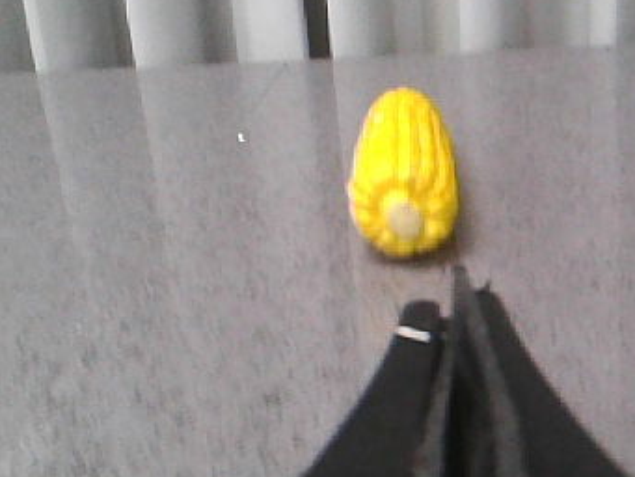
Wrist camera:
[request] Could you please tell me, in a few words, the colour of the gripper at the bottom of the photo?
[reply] Black and dark grey
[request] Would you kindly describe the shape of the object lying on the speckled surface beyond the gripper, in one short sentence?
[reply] It is elongated and rounded, with lengthwise ridges.
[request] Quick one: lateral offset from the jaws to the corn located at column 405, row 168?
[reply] 2.0 centimetres left, approximately.
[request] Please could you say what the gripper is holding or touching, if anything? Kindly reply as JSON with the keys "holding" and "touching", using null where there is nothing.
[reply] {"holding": null, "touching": null}
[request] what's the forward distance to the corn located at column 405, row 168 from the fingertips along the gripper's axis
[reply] Looks like 27.3 centimetres.
